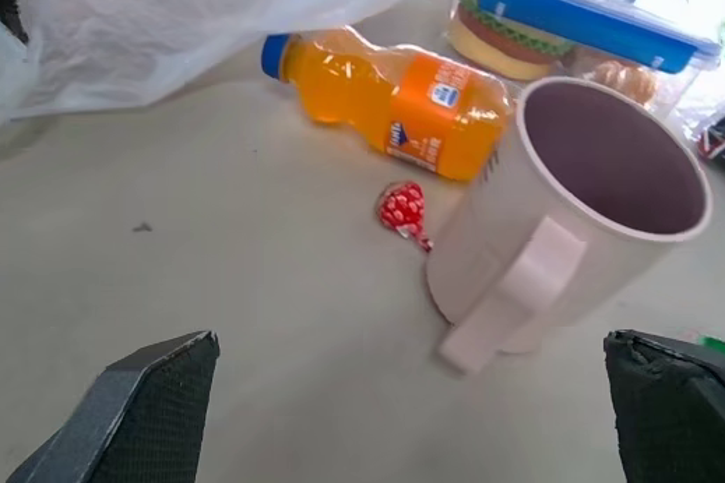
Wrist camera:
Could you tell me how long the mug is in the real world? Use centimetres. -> 11.8 centimetres
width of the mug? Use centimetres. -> 7.3 centimetres
